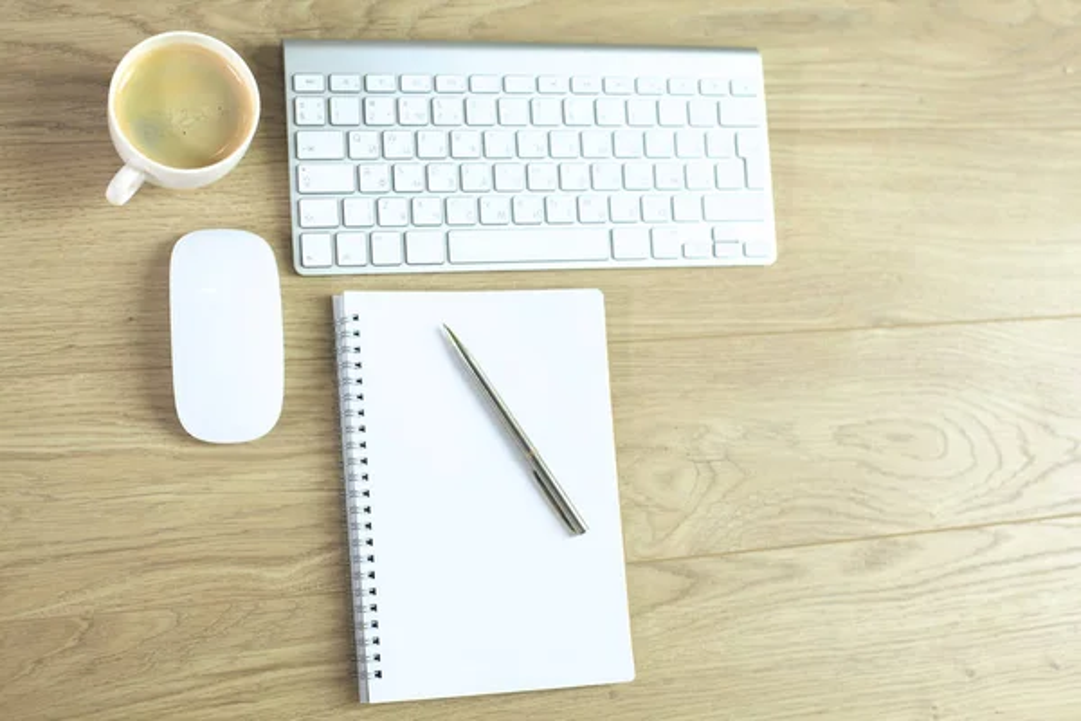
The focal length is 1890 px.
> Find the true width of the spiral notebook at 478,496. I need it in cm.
About 14.7 centimeters.
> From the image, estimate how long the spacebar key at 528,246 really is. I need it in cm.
About 9.0 centimeters.
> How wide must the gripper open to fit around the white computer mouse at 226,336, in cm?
About 5.8 centimeters.
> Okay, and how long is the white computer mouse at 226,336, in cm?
About 11.3 centimeters.
